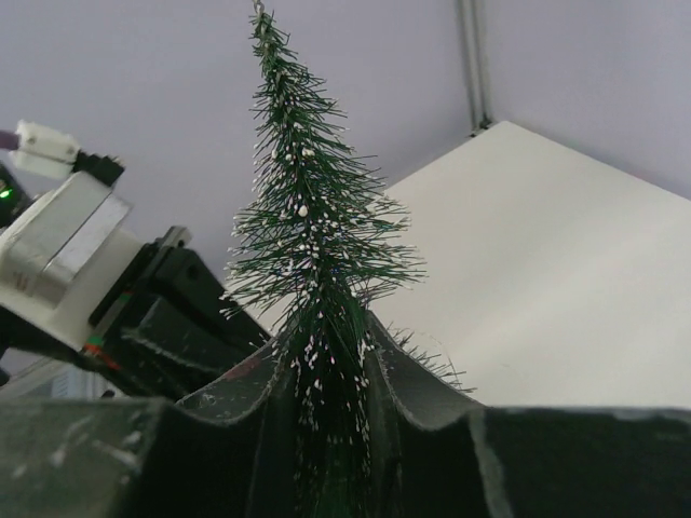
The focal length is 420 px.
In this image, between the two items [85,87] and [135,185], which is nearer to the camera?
[85,87]

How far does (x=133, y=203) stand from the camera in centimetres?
62.1

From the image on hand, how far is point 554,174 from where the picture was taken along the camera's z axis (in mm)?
616

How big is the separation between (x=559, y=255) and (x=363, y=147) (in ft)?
1.220

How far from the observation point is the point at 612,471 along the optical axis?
1.21 inches

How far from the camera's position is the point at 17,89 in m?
0.494

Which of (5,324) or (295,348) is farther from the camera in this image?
(5,324)

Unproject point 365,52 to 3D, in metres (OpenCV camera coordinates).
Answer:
(0.031, -0.323, 0.646)

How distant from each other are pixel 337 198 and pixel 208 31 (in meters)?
0.533

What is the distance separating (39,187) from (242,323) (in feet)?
1.587

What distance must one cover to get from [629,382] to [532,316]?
4.36 inches

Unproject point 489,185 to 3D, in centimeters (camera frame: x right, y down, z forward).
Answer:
(22.0, -11.9, 64.5)

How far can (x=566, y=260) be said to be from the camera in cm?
50.8

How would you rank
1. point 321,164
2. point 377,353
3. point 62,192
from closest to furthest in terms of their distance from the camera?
point 377,353
point 321,164
point 62,192

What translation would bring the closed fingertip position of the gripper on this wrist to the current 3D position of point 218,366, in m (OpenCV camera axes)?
(-0.059, 0.031, 0.060)

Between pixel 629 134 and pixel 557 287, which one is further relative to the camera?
pixel 629 134

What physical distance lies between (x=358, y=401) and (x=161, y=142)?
1.894 ft

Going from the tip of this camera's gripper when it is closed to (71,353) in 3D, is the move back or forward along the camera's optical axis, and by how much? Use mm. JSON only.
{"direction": "forward", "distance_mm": 80}

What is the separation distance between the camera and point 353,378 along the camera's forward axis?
0.125 m

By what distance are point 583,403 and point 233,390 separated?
41.5cm

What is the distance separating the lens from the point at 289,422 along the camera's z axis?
8.5cm

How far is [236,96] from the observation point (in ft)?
1.975

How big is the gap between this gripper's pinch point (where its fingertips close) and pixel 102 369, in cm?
12.0

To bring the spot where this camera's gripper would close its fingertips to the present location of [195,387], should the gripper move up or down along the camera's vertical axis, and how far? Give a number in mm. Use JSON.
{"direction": "down", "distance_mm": 46}

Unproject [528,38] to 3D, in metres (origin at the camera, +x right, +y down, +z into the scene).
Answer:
(0.268, -0.329, 0.613)

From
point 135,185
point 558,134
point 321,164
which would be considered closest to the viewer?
point 321,164

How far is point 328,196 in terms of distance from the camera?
125 mm
